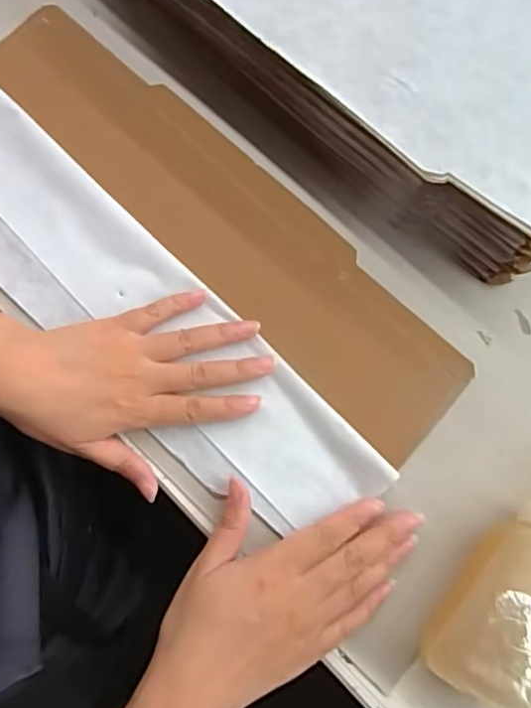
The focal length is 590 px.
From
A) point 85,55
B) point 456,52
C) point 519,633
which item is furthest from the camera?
point 85,55

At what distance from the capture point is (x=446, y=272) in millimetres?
441

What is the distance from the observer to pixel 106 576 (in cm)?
50.2

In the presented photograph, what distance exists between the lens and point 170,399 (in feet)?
1.28

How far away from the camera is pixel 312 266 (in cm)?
43.5

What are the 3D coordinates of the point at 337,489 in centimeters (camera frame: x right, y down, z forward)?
(4.5, 8.7, 40.6)

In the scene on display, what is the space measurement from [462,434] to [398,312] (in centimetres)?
9.2

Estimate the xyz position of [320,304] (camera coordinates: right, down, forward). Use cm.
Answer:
(3.7, -3.8, 43.5)

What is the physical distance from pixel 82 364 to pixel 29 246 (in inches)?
4.24

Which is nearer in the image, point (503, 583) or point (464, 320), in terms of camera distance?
point (503, 583)

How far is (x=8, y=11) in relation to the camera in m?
0.43

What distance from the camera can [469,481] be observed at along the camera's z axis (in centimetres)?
41.5

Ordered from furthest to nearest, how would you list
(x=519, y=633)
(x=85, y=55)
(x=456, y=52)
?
(x=85, y=55) > (x=456, y=52) > (x=519, y=633)

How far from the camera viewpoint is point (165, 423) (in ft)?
1.28

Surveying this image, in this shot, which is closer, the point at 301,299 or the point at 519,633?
the point at 519,633

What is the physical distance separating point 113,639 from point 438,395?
0.37 metres

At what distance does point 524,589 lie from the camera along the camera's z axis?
364mm

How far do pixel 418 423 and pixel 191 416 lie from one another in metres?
0.16

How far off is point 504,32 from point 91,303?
1.074ft

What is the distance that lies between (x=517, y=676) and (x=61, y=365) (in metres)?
0.30

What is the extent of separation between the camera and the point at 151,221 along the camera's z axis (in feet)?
1.43

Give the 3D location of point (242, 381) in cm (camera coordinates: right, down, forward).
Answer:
(-1.7, 1.7, 40.7)

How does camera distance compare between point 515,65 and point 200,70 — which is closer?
point 515,65
